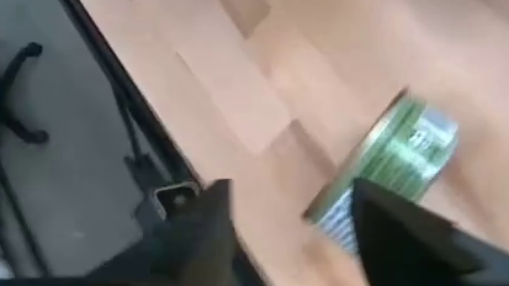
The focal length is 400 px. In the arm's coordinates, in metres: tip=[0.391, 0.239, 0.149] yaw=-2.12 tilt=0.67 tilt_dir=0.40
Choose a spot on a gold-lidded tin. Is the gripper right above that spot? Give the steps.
Gold-lidded tin: pixel (390, 162)
Where the gripper would land: (378, 173)
Gap right in the image ~ 0.005 m
Gap up in the image ~ 0.005 m
Image right, in the arm's axes = (cos(yaw), sin(yaw)) = (cos(-2.12), sin(-2.12)) = (-0.522, -0.853)
Image up, in the arm's axes = (-sin(yaw), cos(yaw)) = (0.853, -0.522)
Move = gap right * image right + gap up * image up = 0.005 * (-0.522, -0.853) + 0.005 * (0.853, -0.522) = (0.002, -0.007) m
Target = tip + move = (0.391, 0.239) + (0.002, -0.007) = (0.393, 0.232) m
Distance to move = sqrt(0.002**2 + (-0.007)**2) = 0.007 m
Lined up (within 0.02 m)? 0.007 < 0.02, so yes
